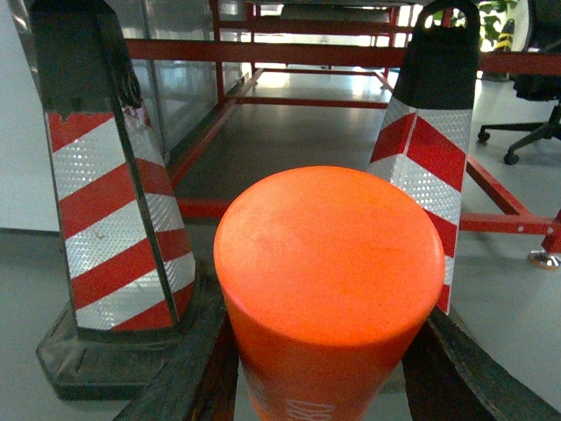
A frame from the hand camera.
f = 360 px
how far is it the orange pill bottle located at (329, 254) to point (81, 40)
Give it in cm. No need to be exact. Spell it out.

fifty-six centimetres

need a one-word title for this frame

Warehouse

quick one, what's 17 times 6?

It's 102

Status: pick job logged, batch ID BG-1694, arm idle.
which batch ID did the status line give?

The batch ID is BG-1694.

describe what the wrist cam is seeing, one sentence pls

An upside-down-looking orange bottle with a rounded end is close to the camera between dark gripper fingers, with two red and white striped posts and a red metal frame behind it.

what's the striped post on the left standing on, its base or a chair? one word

Base

